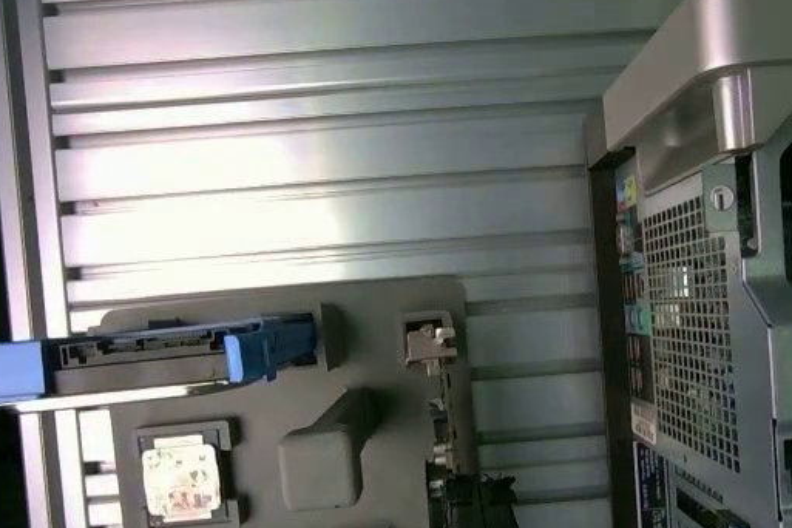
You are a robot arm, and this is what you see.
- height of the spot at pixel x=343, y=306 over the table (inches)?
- Around 0.0 inches
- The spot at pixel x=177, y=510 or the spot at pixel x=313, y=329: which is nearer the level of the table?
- The spot at pixel x=177, y=510
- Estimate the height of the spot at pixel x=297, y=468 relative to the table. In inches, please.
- Around 5.7 inches
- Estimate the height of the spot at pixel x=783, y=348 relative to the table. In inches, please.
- Around 6.5 inches
